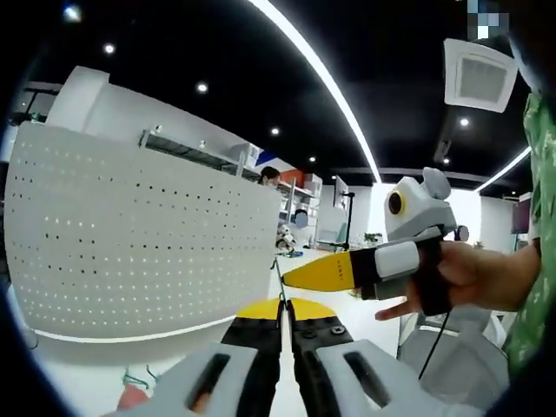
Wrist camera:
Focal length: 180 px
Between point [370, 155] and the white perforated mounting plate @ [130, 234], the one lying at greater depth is point [370, 155].
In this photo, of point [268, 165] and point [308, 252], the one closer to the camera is point [308, 252].
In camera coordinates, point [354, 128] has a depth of 8 feet.
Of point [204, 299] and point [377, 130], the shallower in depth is point [204, 299].
